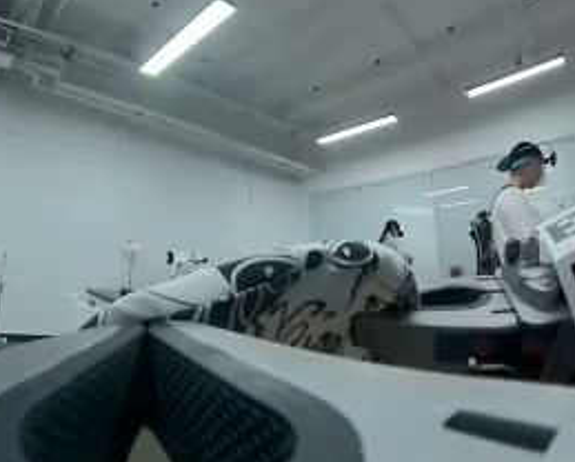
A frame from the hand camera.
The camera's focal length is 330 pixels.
From the lens, the surface at (209, 138) is about 4.6 meters away.
Between the surface at (225, 183) and the surface at (209, 78), the one closer to the camera is the surface at (209, 78).
The surface at (89, 129) is at a depth of 3.5 meters.
In this image, the depth of the surface at (374, 218) is roughly 6.0 meters.
